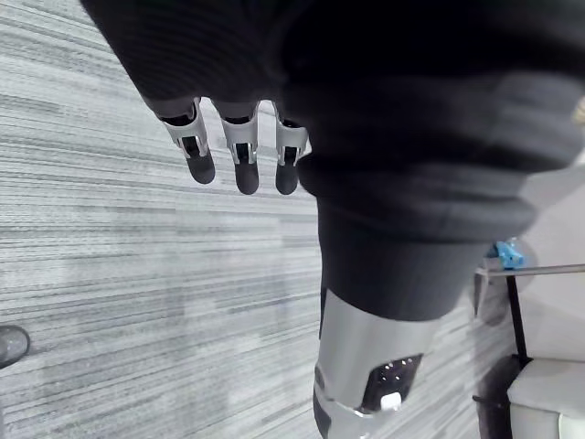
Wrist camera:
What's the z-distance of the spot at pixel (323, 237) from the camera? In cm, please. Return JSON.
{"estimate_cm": 7.3}
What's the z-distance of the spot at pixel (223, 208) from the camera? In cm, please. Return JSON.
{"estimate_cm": 65.6}
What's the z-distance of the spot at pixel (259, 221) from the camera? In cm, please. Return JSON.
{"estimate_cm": 71.3}
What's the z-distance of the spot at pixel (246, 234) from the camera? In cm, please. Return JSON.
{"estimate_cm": 68.5}
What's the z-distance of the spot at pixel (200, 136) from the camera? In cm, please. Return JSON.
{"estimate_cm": 14.7}
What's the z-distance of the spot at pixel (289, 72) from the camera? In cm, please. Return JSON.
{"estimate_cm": 5.8}
